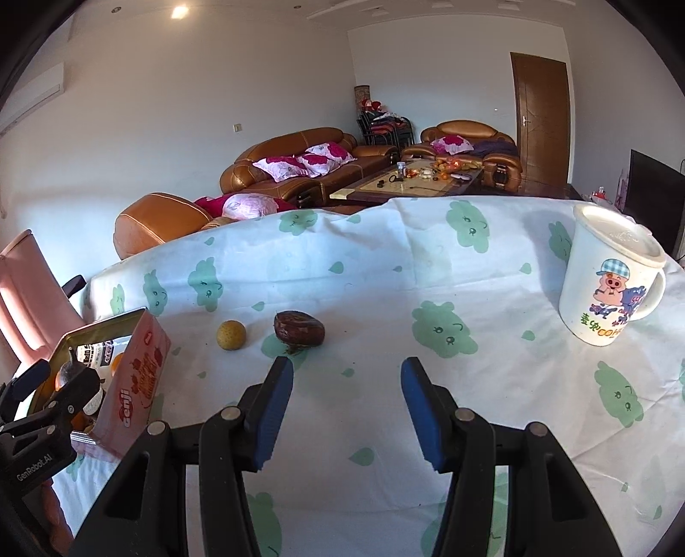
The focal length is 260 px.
How wide is the dark brown wrinkled fruit at pixel (298, 329) where the fingers would close on it?
Answer: 3.8 cm
Tell me the distance from the viewpoint to the dark brown wrinkled fruit at pixel (298, 329).
Answer: 18.8 cm
